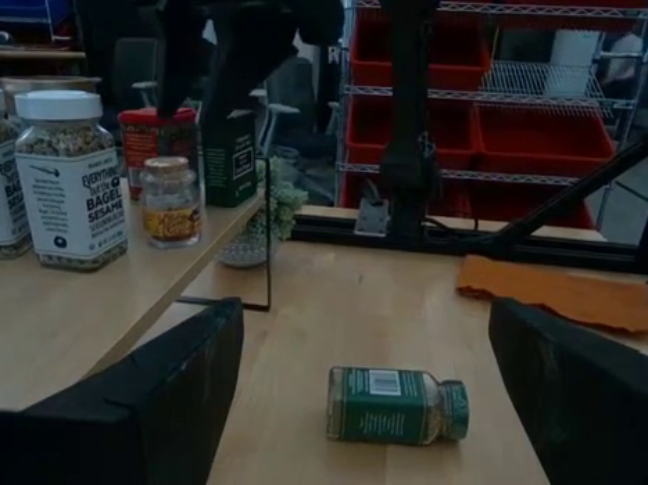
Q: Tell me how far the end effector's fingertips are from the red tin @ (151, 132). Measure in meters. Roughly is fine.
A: around 0.33 meters
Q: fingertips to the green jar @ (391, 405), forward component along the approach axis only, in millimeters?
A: around 175 millimeters
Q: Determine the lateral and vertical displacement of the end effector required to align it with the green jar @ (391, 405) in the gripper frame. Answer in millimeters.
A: 37 millimeters to the right / 175 millimeters down
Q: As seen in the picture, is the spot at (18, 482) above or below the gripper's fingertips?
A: below
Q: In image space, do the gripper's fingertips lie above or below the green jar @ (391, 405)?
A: above
